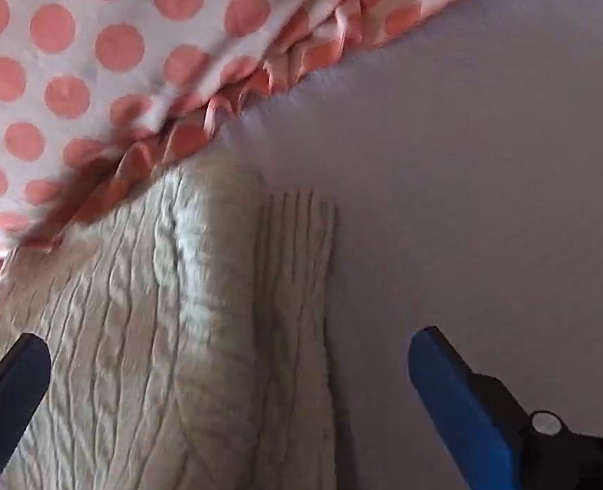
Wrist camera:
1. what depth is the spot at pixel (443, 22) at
Roughly 17.4 cm
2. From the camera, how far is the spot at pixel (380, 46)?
Roughly 19.0 cm
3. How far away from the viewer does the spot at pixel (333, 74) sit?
Roughly 20.1 cm
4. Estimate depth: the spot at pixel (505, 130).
Roughly 13.9 cm
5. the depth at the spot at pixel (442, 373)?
Roughly 9.5 cm
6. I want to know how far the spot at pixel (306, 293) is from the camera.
Roughly 15.6 cm
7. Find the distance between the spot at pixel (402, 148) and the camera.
Roughly 16.2 cm
